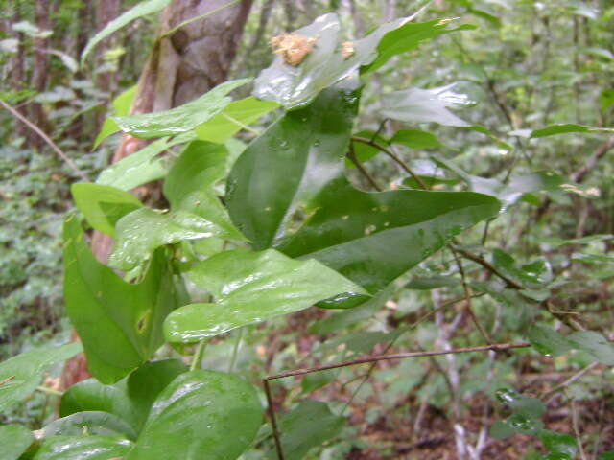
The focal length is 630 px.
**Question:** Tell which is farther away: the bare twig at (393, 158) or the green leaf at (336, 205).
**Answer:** the bare twig

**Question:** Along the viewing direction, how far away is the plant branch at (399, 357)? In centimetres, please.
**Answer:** approximately 25.9 cm

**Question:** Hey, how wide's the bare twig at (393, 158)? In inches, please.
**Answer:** approximately 0.1 in

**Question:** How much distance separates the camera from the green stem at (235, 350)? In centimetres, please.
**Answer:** approximately 28.6 cm

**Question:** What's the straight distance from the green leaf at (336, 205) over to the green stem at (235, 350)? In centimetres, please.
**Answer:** approximately 8.4 cm

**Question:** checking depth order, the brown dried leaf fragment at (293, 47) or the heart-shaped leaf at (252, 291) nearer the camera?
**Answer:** the heart-shaped leaf

